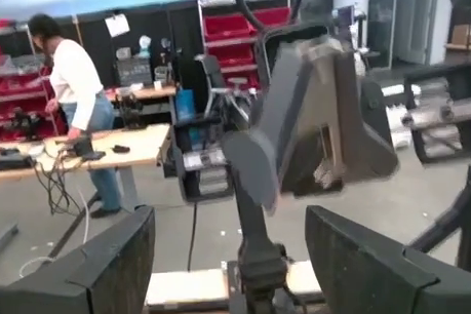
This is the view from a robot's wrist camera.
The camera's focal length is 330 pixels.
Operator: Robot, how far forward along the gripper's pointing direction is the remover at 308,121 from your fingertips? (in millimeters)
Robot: Around 10 mm to go.
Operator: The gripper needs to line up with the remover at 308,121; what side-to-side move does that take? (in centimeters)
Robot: Estimate: 2.4 cm to the right.
